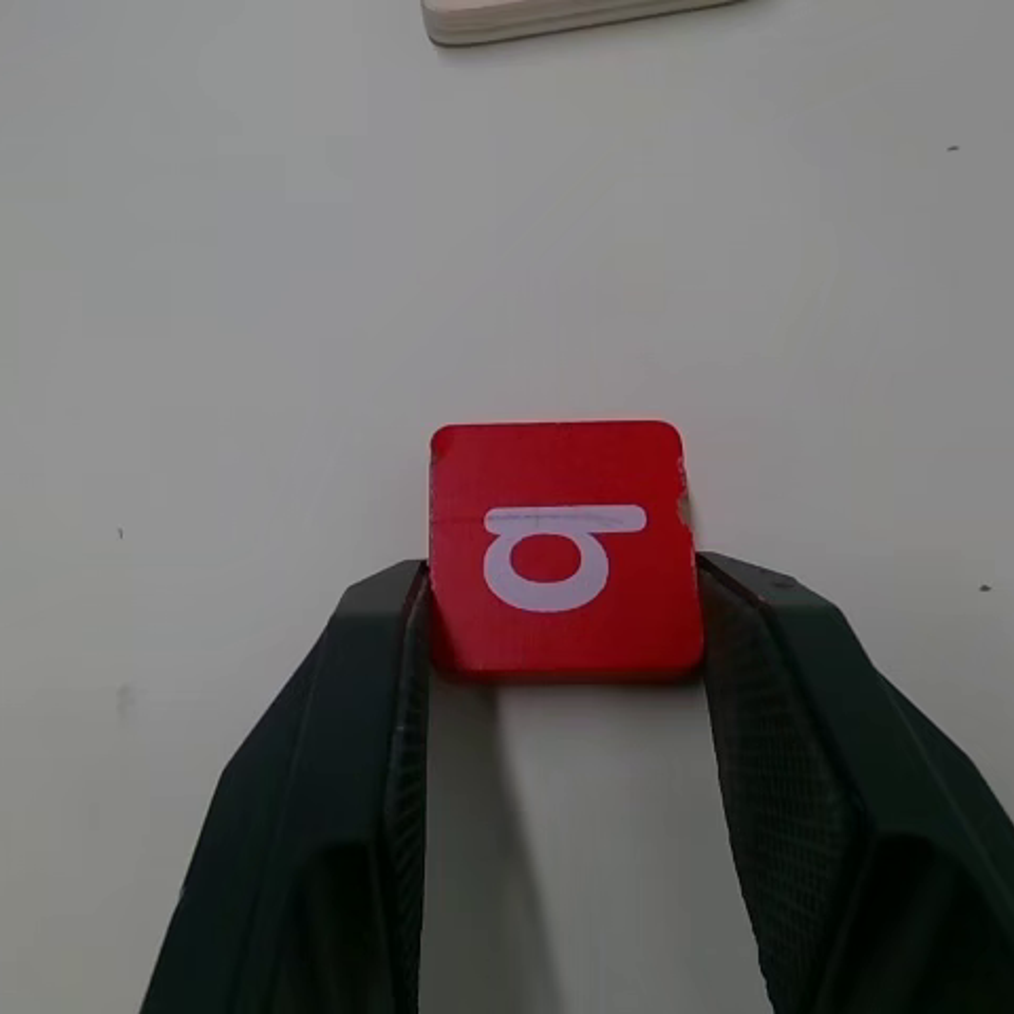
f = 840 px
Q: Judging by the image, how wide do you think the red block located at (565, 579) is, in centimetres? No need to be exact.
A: 3 centimetres
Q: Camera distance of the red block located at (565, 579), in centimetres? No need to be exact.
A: 10 centimetres
